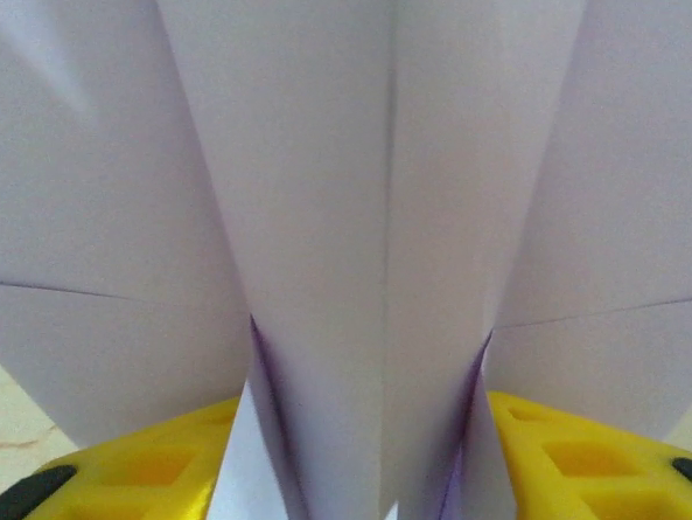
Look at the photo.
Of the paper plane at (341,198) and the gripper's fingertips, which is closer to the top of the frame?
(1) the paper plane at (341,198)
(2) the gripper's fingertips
1

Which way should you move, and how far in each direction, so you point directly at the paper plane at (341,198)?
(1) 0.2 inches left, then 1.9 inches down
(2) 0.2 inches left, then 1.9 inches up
2

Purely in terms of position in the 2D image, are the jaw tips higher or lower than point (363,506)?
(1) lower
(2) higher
2

